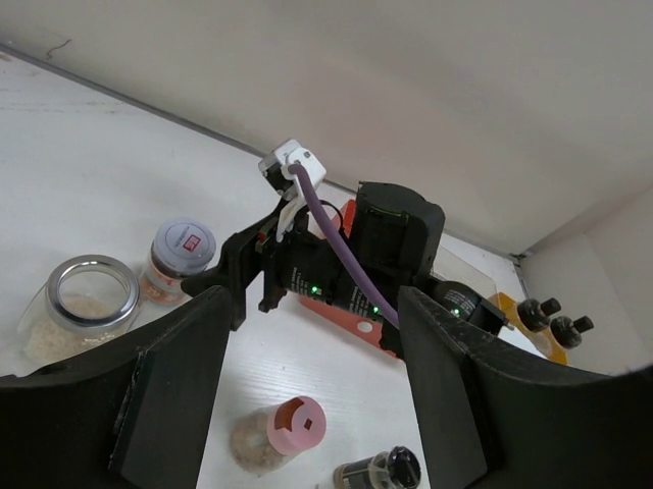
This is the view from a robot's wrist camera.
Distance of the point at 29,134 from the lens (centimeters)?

47.8cm.

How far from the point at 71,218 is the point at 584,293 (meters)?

0.988m.

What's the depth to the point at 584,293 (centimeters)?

89.7cm.

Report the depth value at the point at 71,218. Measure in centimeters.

45.3cm.

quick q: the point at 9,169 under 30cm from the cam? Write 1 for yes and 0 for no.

0

